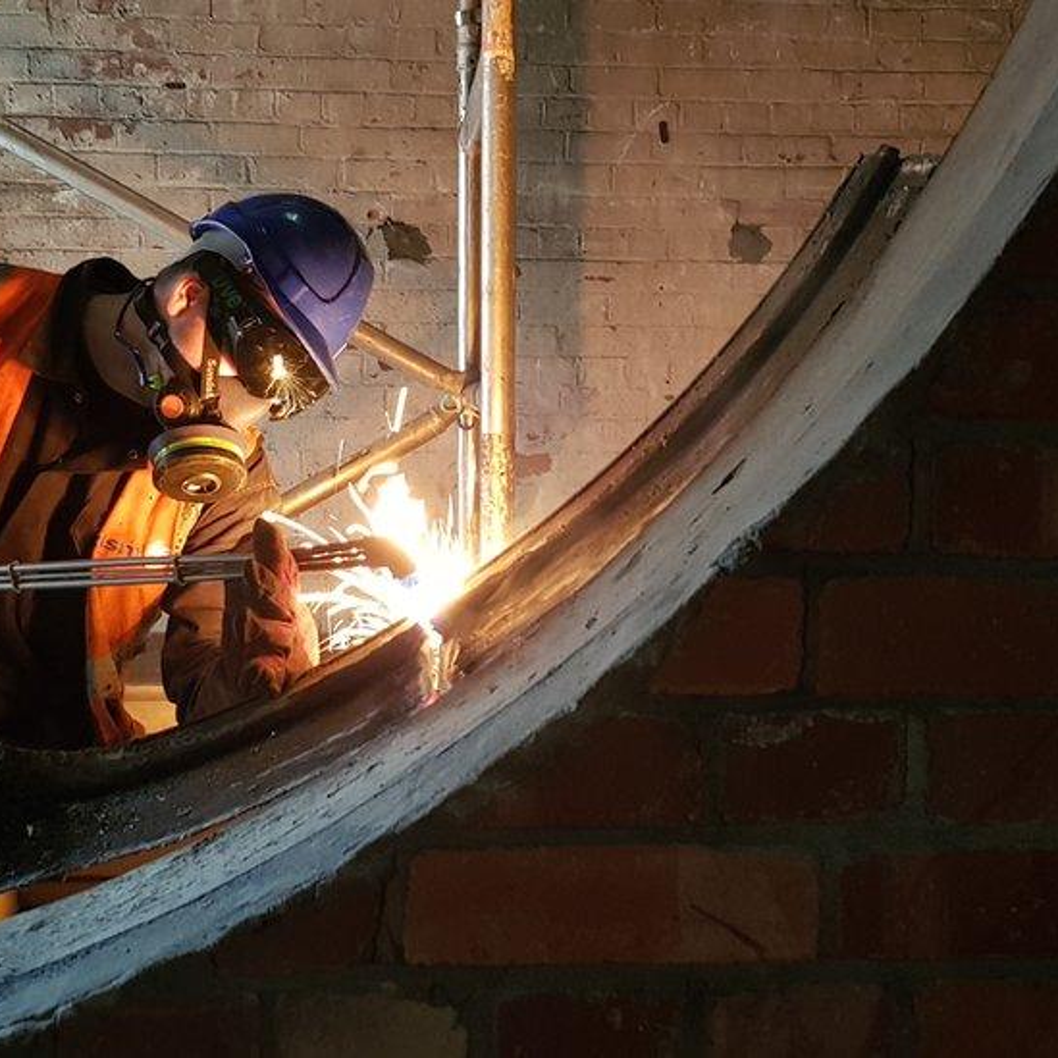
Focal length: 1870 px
Q1. Need to know how long the red brick @ (608, 908) is before moving on. In feet, please.
A1. 0.7

Q2. What is the distance between the camera and the respirator mask, in feet?
A2. 6.4

